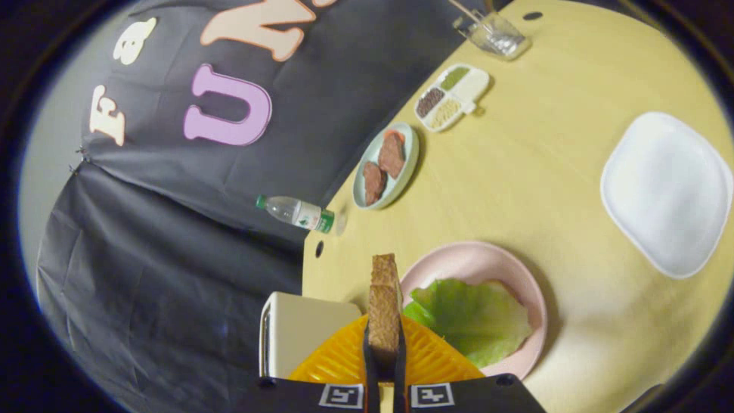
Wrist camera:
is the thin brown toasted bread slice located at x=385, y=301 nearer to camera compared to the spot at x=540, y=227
Yes.
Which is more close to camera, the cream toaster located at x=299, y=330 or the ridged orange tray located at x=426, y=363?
The ridged orange tray.
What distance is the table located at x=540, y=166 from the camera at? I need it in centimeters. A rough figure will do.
Approximately 22 centimetres.
